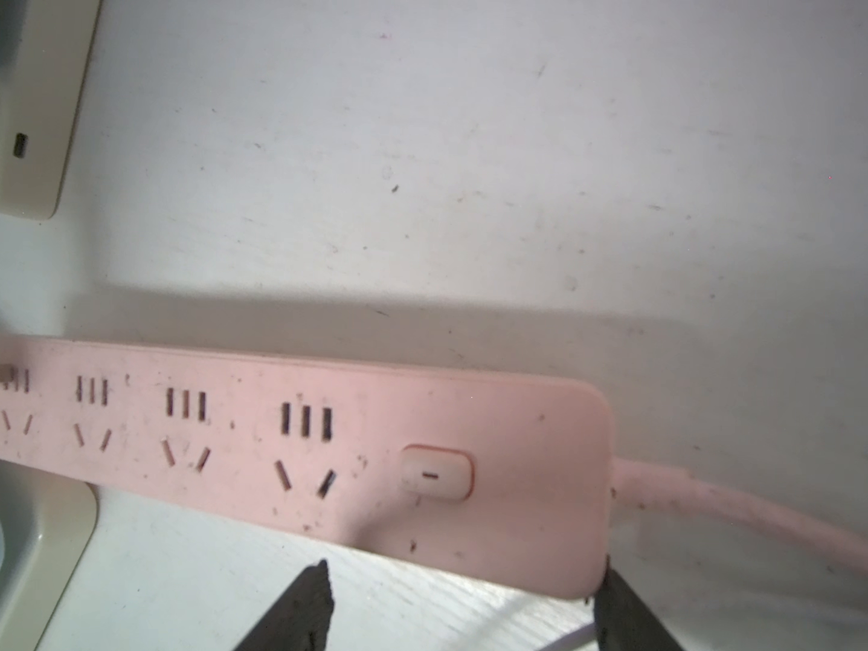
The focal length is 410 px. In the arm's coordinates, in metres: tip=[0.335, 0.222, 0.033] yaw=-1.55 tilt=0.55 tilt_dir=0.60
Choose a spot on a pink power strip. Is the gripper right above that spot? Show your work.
Pink power strip: at (446, 469)
Where the gripper would land: (483, 542)
Offset right in the picture ≈ 0.000 m
Offset up in the picture ≈ 0.028 m
Picture right, in the arm's axes = (cos(yaw), sin(yaw)) = (cos(-1.55), sin(-1.55)) = (0.021, -1.000)
Picture up, in the arm's axes = (-sin(yaw), cos(yaw)) = (1.000, 0.021)
Move = offset right · picture right + offset up · picture up = 0.000 · (0.021, -1.000) + 0.028 · (1.000, 0.021) = (0.028, 0.001) m
Goal = tip + move = (0.335, 0.222) + (0.028, 0.001) = (0.363, 0.223) m
Distance to move = √(0.028² + 0.001²) = 0.028 m
Lined up (within 0.02 m)? 0.028 ≥ 0.02, so no
